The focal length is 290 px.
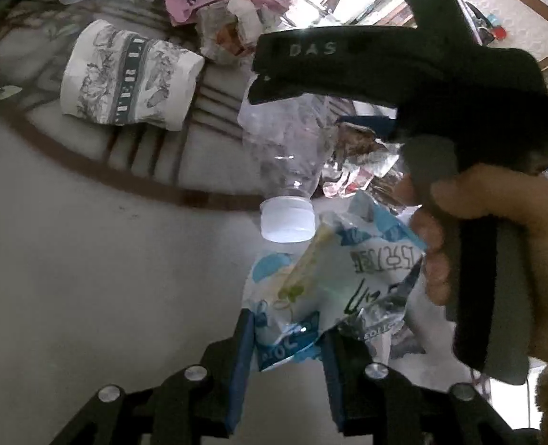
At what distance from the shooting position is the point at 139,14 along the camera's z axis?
0.207 meters

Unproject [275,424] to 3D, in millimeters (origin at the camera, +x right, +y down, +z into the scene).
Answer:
(0, 107, 129)

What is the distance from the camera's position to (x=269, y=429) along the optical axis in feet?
0.412

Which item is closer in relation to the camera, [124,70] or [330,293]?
[330,293]

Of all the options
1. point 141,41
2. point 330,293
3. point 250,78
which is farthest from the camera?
point 250,78

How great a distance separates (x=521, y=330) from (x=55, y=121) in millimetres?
250

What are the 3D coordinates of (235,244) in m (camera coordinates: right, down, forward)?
(-0.022, 0.012, 0.167)

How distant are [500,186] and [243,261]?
0.133 m

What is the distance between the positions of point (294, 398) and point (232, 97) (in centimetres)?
22.2

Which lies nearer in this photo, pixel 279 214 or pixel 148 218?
pixel 148 218

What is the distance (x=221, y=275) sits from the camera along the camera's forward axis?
0.503 feet

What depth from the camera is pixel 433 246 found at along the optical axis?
0.370 ft

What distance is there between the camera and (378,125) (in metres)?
0.205

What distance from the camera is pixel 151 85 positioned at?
13.5 cm

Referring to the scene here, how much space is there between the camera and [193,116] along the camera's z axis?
19.1cm

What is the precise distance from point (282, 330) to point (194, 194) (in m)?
0.100

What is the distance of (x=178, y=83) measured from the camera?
0.136 m
